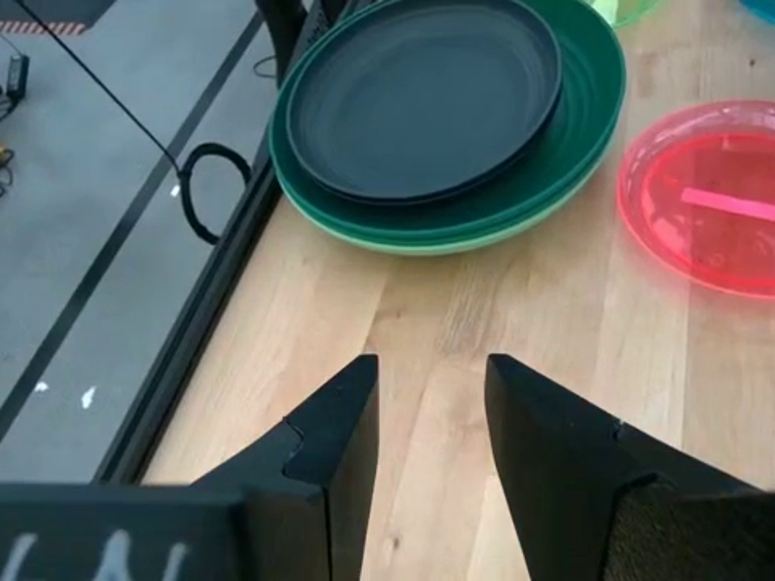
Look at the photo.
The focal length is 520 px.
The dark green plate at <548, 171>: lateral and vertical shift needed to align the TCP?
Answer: 92 millimeters right and 17 millimeters up
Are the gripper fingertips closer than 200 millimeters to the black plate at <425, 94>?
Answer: no
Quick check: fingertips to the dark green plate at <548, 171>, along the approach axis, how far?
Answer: around 240 millimeters
